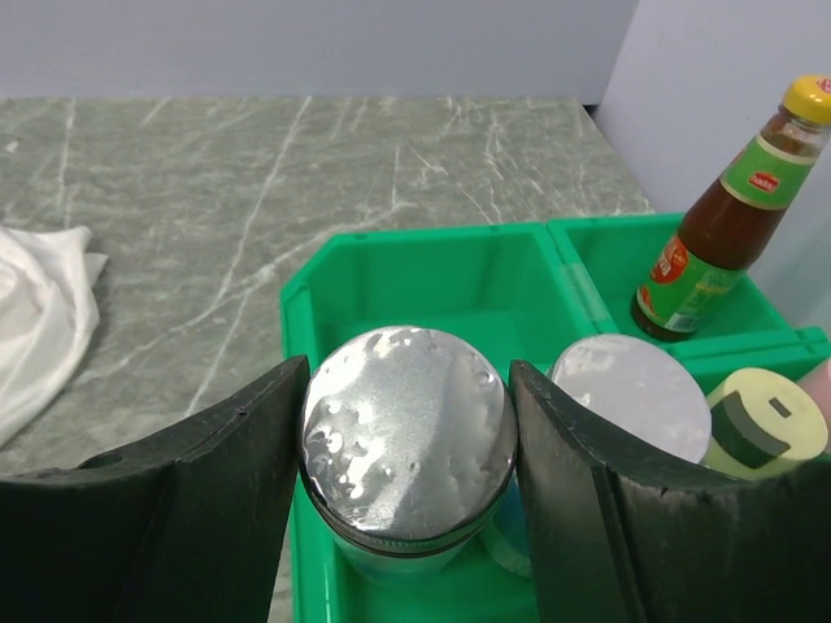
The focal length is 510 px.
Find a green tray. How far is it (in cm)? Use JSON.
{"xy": [404, 236], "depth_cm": 32.5}
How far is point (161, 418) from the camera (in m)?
0.315
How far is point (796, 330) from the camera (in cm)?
30.5
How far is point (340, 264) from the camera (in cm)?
32.7
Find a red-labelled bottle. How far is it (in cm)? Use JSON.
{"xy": [708, 248], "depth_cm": 32.4}
